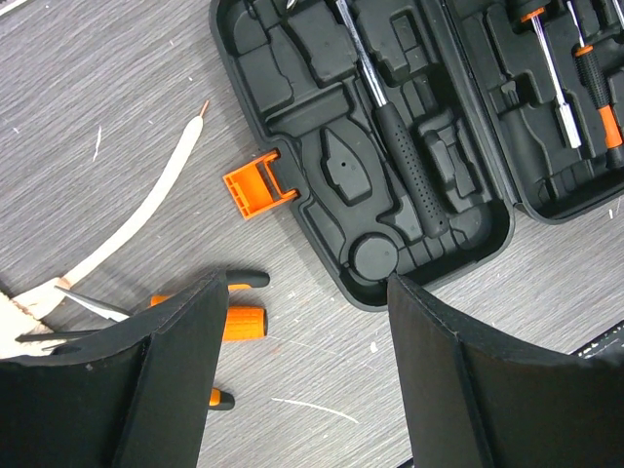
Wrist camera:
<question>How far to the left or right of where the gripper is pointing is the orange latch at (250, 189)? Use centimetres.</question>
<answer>4.5 centimetres left</answer>
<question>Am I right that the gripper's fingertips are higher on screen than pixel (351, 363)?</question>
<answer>Yes</answer>
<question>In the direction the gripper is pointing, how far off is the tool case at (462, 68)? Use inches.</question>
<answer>6.9 inches</answer>
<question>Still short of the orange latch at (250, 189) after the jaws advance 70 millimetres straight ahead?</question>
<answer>Yes</answer>
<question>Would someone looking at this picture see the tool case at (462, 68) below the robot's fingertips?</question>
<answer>No</answer>
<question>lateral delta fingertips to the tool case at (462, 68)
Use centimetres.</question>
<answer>10.6 centimetres right</answer>
